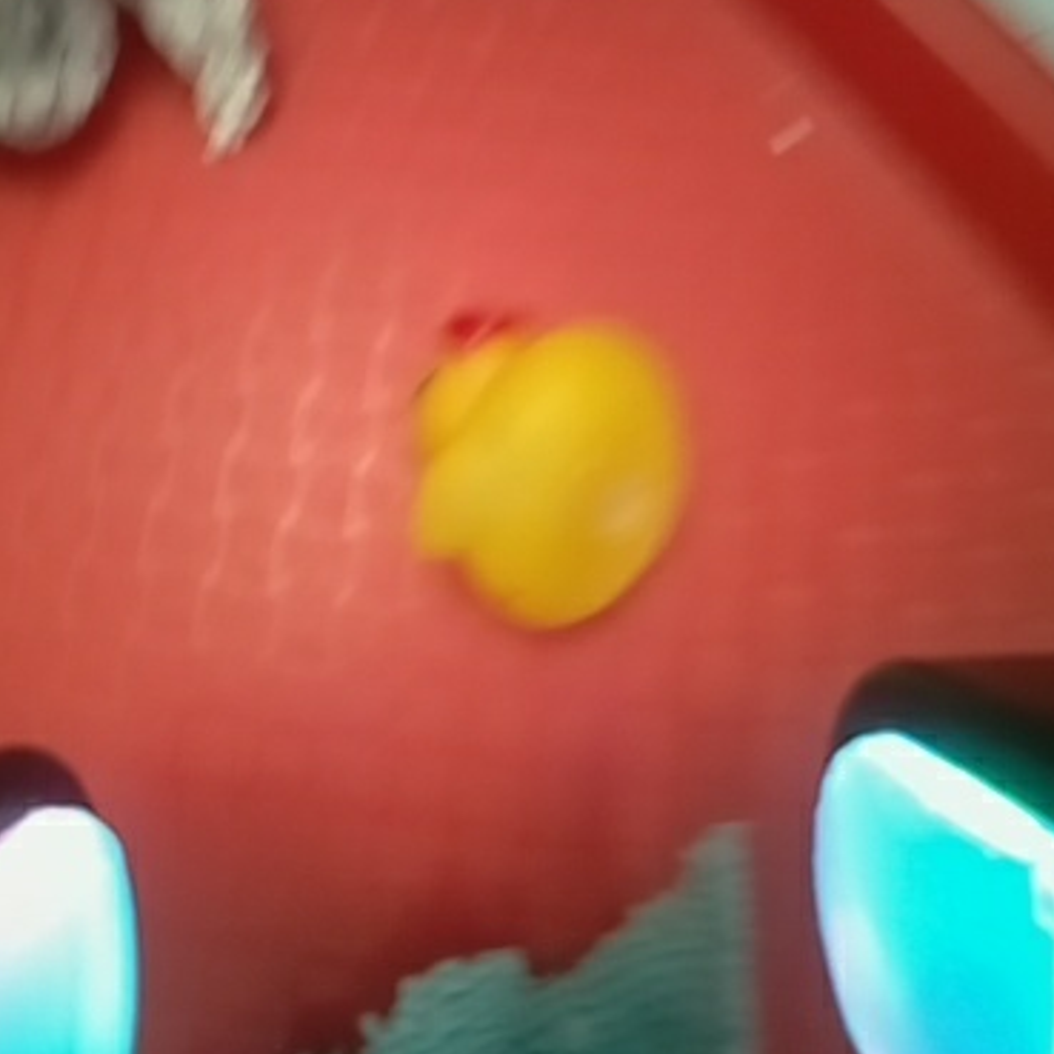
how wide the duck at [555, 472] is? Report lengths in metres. It's about 0.030 metres across.
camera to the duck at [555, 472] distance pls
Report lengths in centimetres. About 9.5 centimetres.
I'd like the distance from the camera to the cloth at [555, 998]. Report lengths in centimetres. Looks like 10.2 centimetres.
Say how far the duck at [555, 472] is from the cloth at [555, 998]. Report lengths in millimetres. It's about 59 millimetres.
